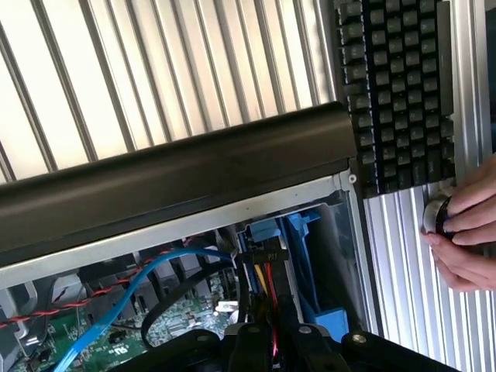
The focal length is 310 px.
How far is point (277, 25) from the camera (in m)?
0.314
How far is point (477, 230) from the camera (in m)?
0.329
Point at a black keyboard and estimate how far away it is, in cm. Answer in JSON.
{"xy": [395, 89], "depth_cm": 31.3}
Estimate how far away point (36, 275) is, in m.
0.152
